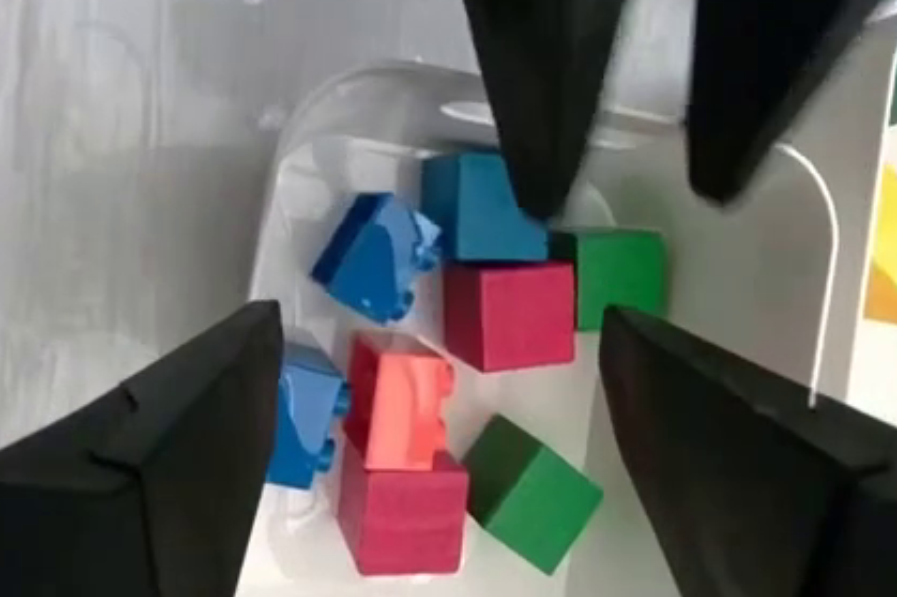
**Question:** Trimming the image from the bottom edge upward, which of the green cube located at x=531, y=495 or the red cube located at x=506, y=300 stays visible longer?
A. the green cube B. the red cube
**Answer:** B. the red cube

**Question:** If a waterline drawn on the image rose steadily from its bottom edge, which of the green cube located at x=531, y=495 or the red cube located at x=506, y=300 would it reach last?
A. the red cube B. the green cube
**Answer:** A. the red cube

